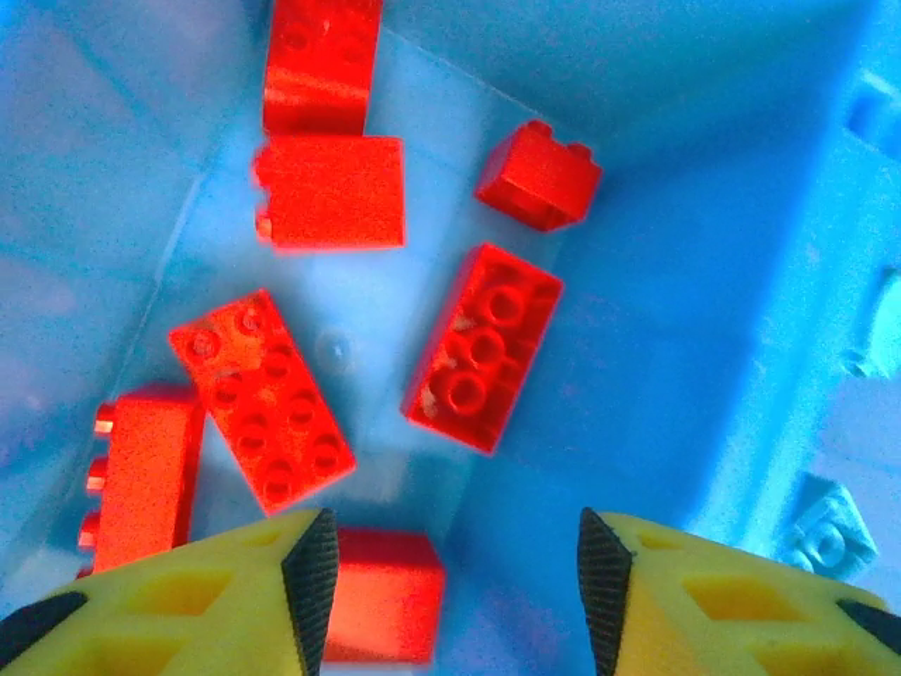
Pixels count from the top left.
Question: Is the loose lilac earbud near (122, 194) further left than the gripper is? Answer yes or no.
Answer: I can't find the loose lilac earbud in this picture.

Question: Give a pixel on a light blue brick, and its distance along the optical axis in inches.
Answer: (831, 528), 7.6 inches

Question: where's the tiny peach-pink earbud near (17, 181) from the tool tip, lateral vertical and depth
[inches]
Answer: I don't see a tiny peach-pink earbud.

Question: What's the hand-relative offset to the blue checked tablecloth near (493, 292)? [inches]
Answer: I can't answer that: there isn't a blue checked tablecloth in the photo.

